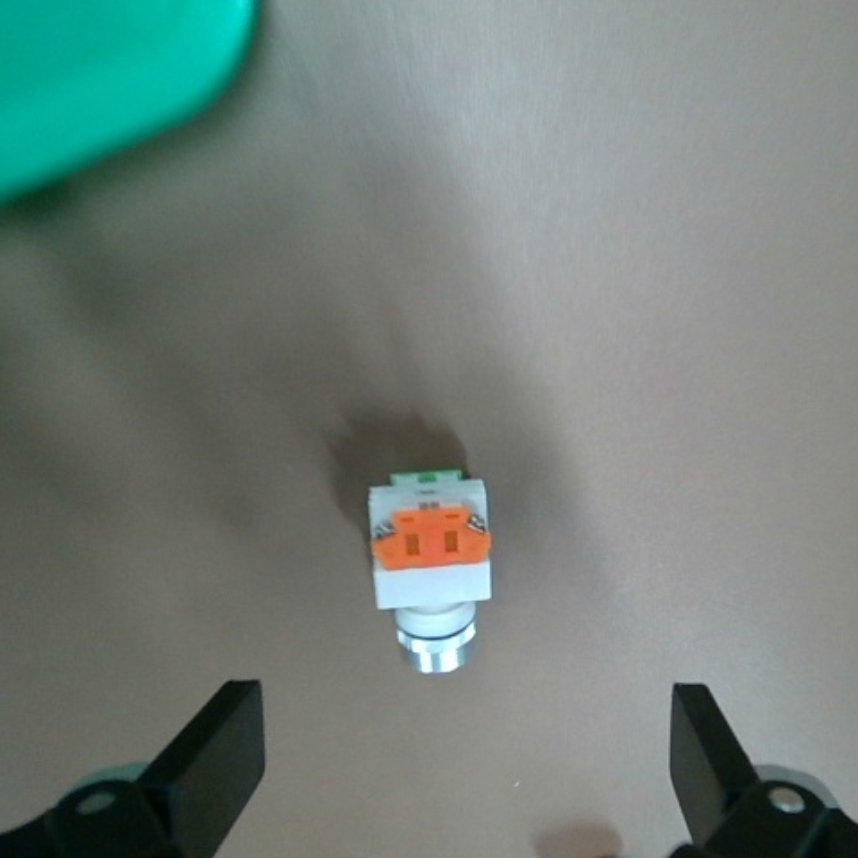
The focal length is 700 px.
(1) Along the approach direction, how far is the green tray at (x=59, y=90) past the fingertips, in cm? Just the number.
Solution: 2.2
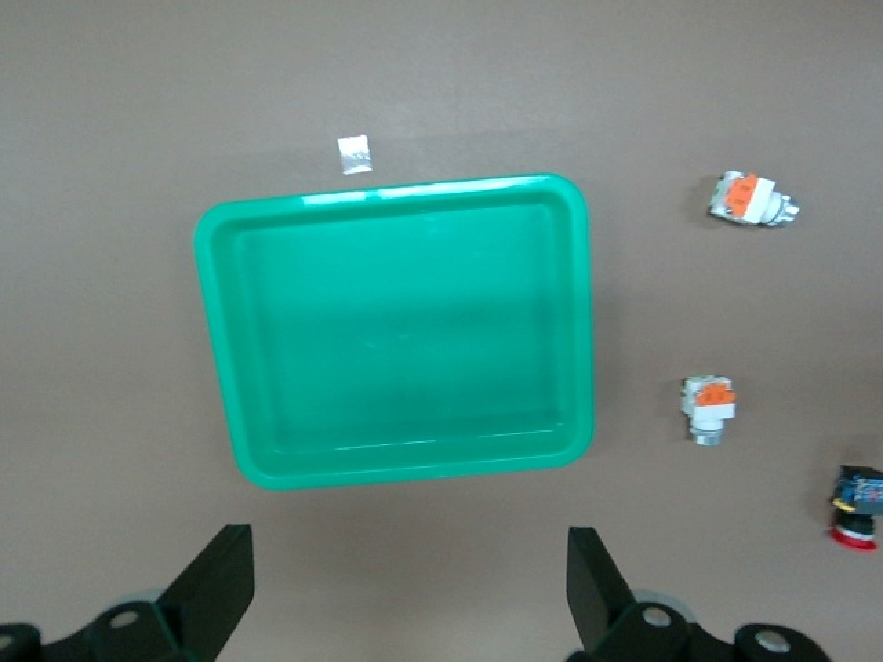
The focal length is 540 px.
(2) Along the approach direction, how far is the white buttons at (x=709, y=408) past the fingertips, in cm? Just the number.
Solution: 33.7
